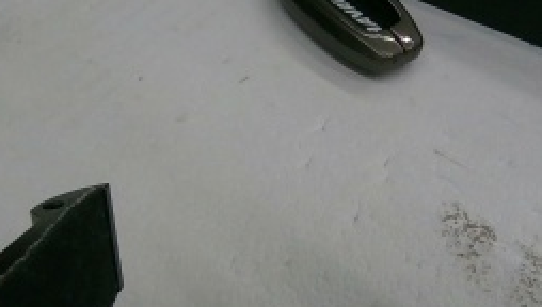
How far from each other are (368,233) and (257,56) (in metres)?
0.097

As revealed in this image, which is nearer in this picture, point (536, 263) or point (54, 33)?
point (536, 263)

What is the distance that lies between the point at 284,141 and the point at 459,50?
0.094 metres

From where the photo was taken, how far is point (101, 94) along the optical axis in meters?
0.194

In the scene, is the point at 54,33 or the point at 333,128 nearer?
the point at 333,128

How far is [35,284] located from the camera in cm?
6.6

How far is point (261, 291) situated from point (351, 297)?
2.7 centimetres

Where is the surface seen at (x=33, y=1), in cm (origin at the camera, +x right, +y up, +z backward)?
(-11.9, 7.6, -24.1)

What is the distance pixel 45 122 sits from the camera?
0.185 meters

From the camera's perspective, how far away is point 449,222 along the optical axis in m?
0.149

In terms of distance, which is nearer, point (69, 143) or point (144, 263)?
point (144, 263)

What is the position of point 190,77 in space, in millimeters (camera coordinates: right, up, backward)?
(-33, 32, -199)

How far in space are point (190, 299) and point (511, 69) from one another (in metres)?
0.161

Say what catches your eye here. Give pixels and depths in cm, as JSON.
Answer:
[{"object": "dark key fob", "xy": [346, 13], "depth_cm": 20.0}]

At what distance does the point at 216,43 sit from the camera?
0.213 m

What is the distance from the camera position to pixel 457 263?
0.140 metres

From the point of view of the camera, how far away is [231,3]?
0.233 meters

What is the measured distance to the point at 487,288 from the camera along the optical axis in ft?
0.440
